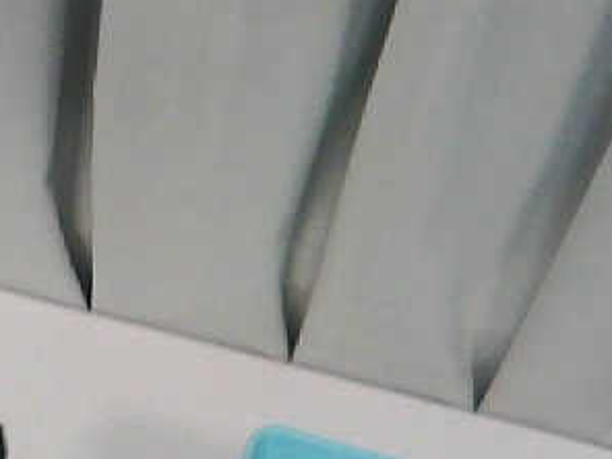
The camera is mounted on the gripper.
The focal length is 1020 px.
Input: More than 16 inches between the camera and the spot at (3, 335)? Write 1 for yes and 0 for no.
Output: 1
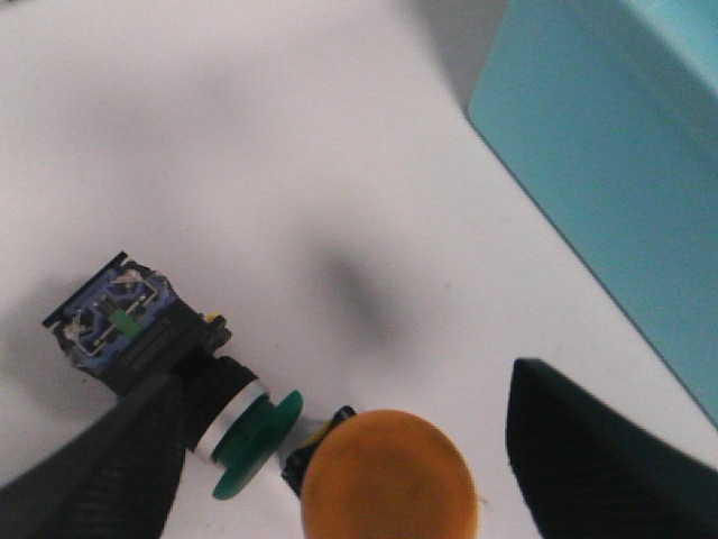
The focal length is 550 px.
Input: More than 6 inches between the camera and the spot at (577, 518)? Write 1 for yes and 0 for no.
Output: 0
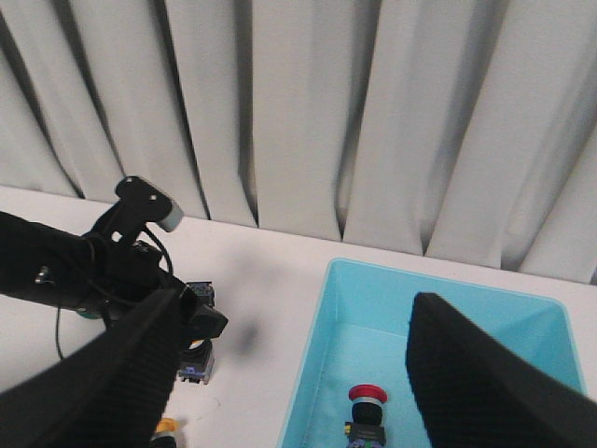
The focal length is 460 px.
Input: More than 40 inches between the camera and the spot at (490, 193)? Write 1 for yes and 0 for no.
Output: 0
